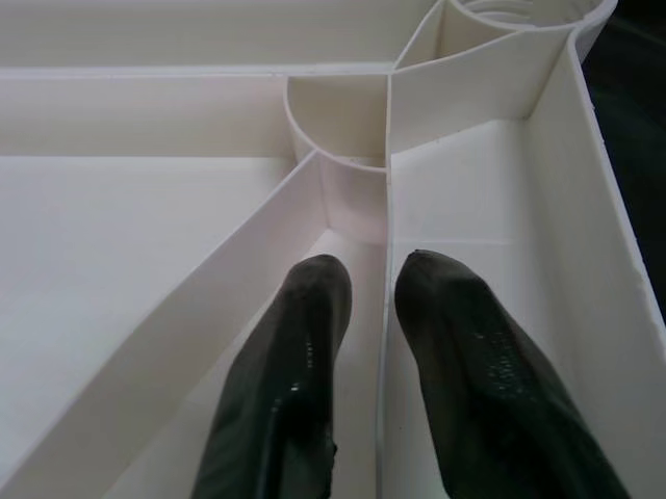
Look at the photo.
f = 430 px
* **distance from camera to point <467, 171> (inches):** 6
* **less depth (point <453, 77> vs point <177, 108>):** point <453, 77>
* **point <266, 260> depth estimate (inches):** 5
